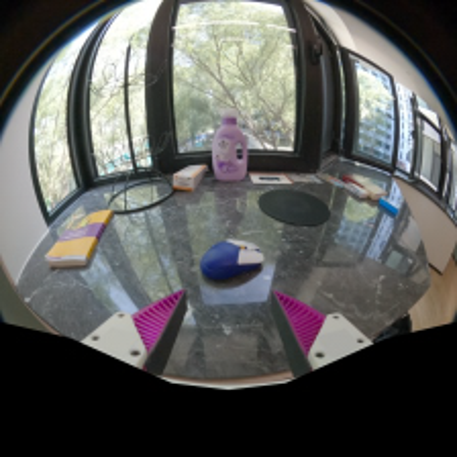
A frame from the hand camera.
Estimate the blue mouse's real width, not how big it looks in the image.
a: 27mm
b: 102mm
c: 199mm
d: 53mm
Answer: d
The blue mouse: how long?
a: 216mm
b: 26mm
c: 53mm
d: 107mm
Answer: d
